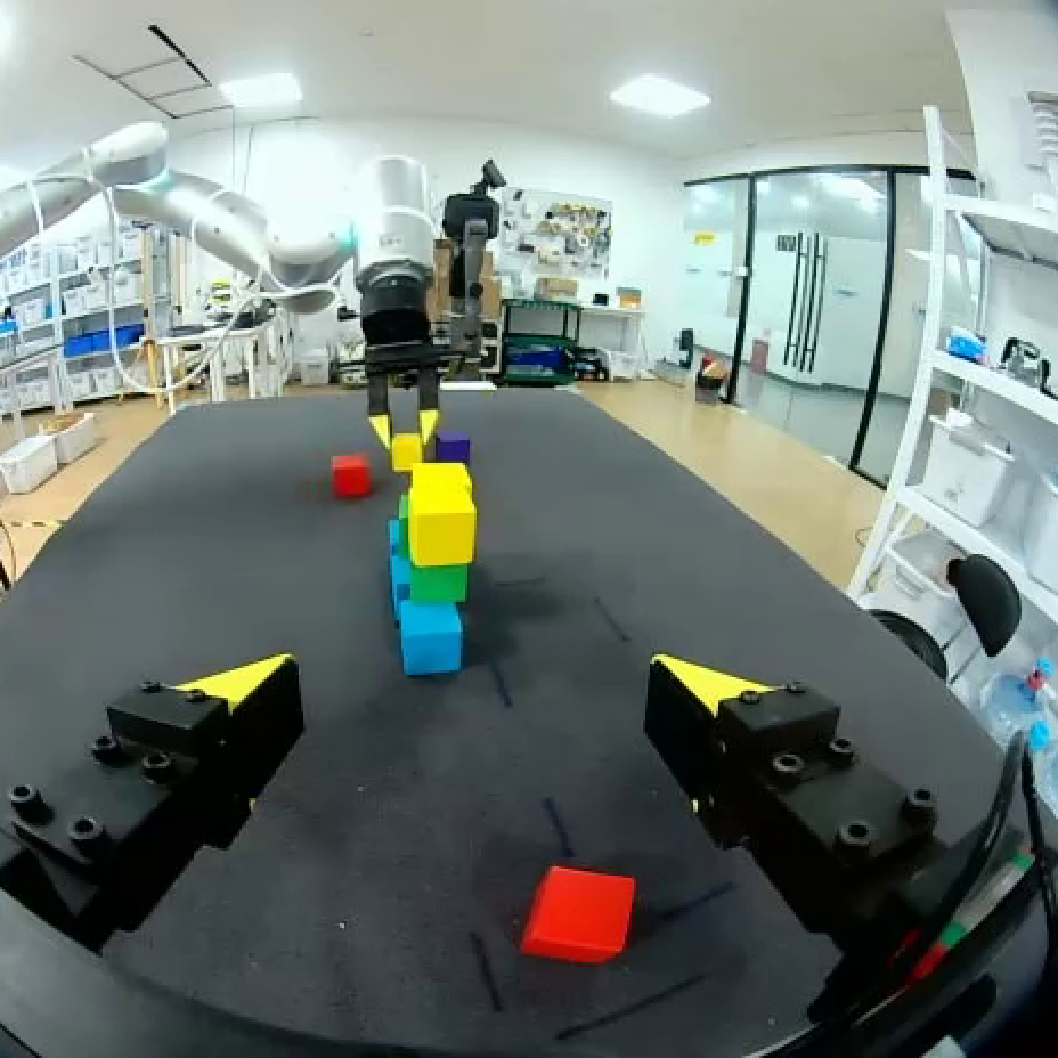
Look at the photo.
> Does the yellow cube at (443, 511) measure more than 0.074 m in width? True or false?
False
> Would a robot that picked up the yellow cube at (443, 511) and carried it to the small red cube at (352, 466) need to move it farther from the camera or closer to the camera?
Farther
> To be horizontally centred in the wrist-camera photo, does the small red cube at (352, 466) need to move right or left?
Right
> With respect to the yellow cube at (443, 511), where is the purple cube at (454, 448) in depth from the camera: closer or farther?
Farther
